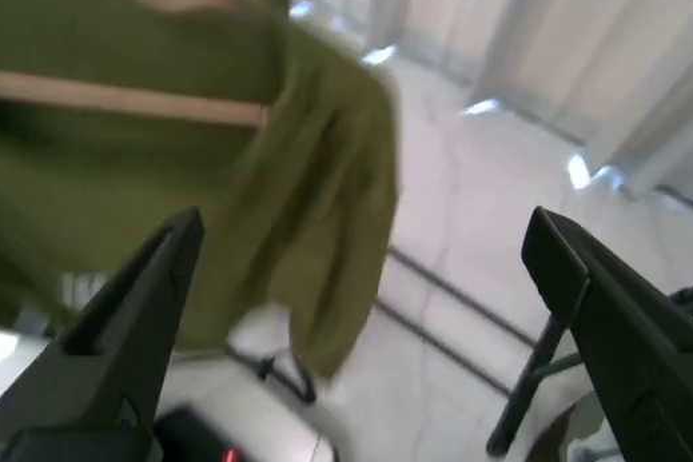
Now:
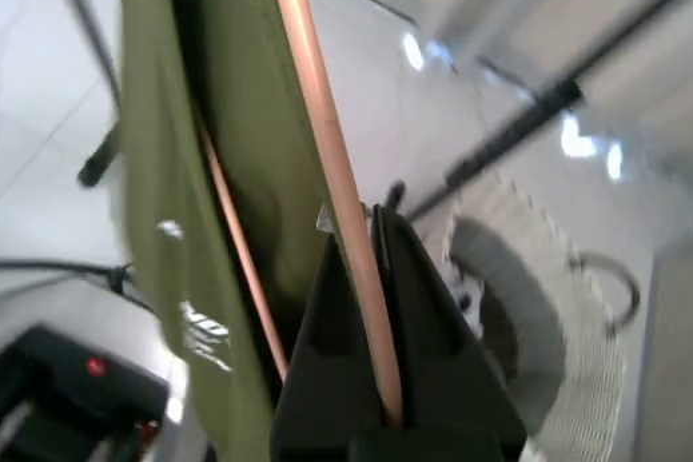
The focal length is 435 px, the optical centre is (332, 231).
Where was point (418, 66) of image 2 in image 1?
[580, 185]
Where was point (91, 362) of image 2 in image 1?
[226, 457]
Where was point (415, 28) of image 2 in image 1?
[583, 150]
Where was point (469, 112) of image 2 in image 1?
[646, 240]
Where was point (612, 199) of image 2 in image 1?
out of view
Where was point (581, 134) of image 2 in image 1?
out of view
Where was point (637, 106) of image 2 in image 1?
out of view
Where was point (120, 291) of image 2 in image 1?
[263, 384]
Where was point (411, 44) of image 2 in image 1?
[578, 166]
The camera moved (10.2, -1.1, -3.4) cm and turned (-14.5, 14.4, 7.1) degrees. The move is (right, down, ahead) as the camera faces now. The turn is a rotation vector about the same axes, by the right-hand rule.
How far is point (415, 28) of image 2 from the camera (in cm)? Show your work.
Match in image 1: (583, 150)
Lens distortion: small
With the camera's turn undone = (583, 150) rotated by (14.5, -14.4, -7.1) degrees = (450, 19)
Disparity in x = 450 - 415 = 35 px
Pixels from centre = 450 - 332 = 118 px
Depth = (focal length × move right - pixels from centre × move ahead) / disparity = (435 × 10.2 - 118 × (-3.4)) / 35 = (4437 - (-401.2)) / 35 = 4838.2 / 35 = 138.2 cm
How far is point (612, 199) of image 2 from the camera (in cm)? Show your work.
Match in image 1: out of view, so can't triangulate
Estimated depth ≈ 142.3 cm
